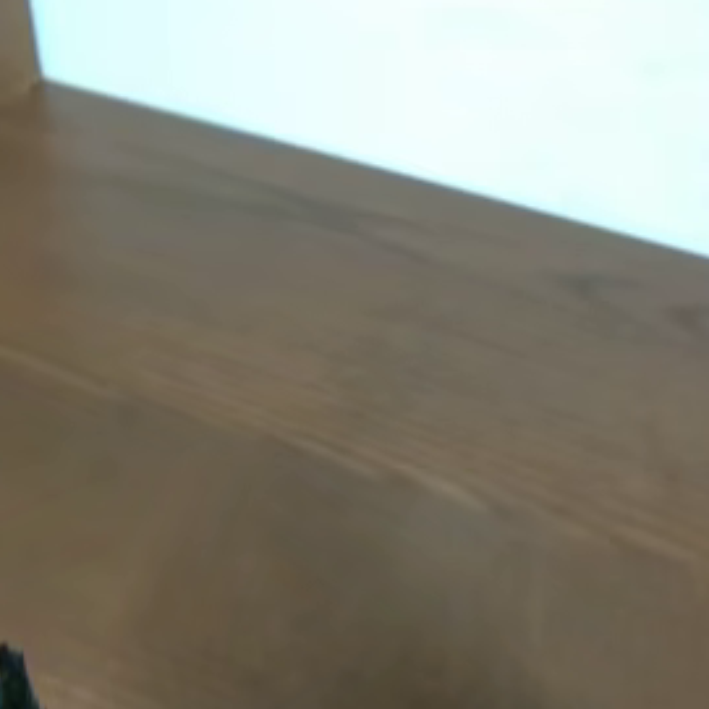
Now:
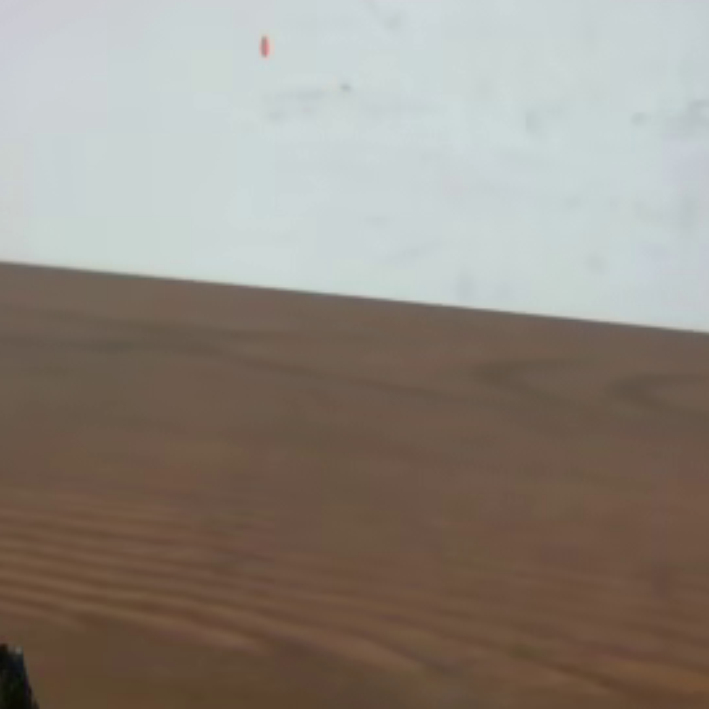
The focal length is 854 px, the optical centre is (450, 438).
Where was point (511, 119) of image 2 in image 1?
[630, 63]
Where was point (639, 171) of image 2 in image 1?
out of view
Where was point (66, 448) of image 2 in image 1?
[242, 301]
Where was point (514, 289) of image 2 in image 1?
[606, 207]
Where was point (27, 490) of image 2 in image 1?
[216, 332]
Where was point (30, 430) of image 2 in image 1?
[213, 281]
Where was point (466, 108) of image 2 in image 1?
[594, 48]
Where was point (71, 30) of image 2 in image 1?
out of view
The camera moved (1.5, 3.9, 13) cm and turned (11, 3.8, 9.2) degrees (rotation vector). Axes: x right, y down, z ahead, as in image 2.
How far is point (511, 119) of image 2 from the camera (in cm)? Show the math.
Same point in image 1: (630, 63)
Lens distortion: small
With the camera's turn undone = (630, 63) rotated by (-11, -3.8, -9.2) degrees = (517, 230)
Parallax in y = 230 - 119 = 111 px
Pixels from centre = 230 - 438 = -208 px
Depth = (focal length · move down - pixels from centre · move ahead) / parallax = (854 · 3.9 - (-208) · 13) / 111 = (3330.6 - (-2704)) / 111 = 6034.6 / 111 = 54.4 cm
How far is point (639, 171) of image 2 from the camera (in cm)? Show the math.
Same point in image 1: out of view, so can't triangulate
Depth ≈ 55.4 cm
